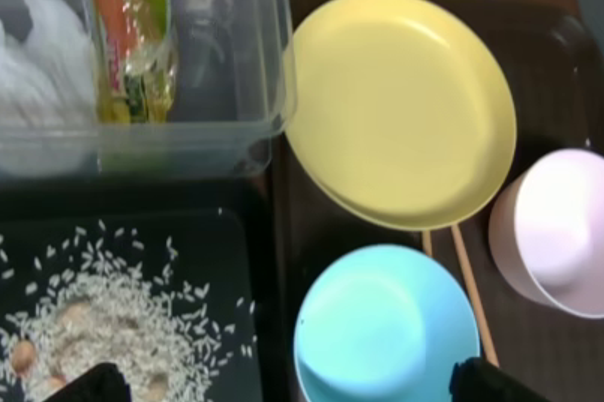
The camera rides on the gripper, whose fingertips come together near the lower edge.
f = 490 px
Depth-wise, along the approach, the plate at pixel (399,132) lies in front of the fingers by 28.6 cm.
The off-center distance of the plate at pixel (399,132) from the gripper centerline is 8.6 cm right.
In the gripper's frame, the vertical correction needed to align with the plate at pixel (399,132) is 3.4 cm down.
